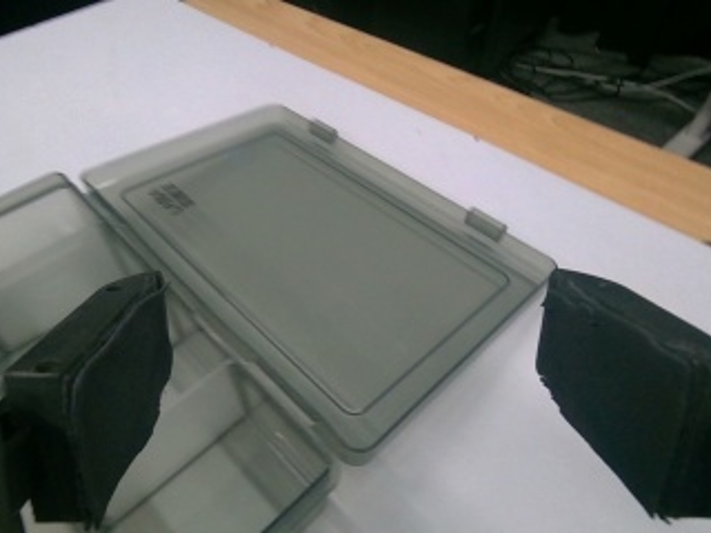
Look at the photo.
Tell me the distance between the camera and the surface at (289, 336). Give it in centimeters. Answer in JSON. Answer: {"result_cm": 21.1}
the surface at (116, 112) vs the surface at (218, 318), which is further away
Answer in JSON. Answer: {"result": "surface at (116, 112)"}
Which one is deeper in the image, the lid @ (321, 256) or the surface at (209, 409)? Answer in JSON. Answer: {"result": "lid @ (321, 256)"}
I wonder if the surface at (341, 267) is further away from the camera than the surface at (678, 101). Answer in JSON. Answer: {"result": false}
